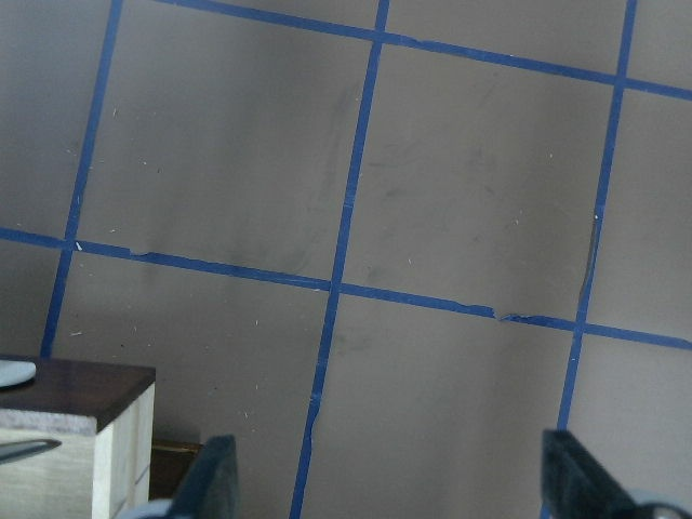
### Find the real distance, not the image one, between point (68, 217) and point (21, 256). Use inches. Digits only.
2.2

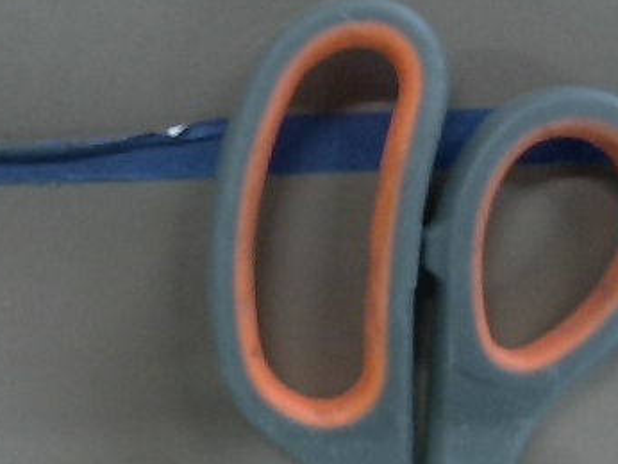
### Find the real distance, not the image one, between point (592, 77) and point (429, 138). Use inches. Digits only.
1.4

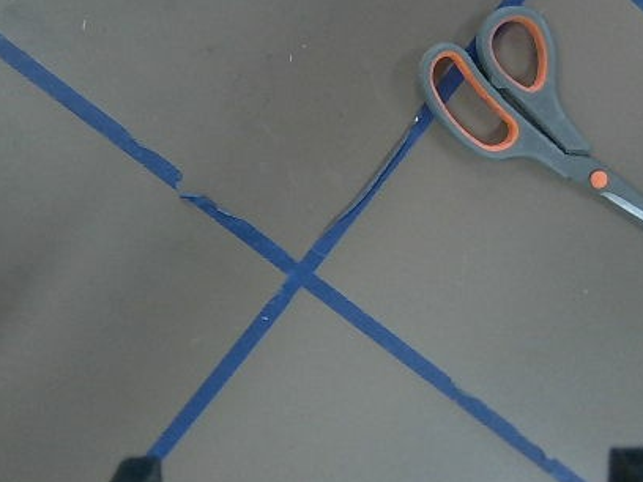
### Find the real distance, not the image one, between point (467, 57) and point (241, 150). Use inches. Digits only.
5.2

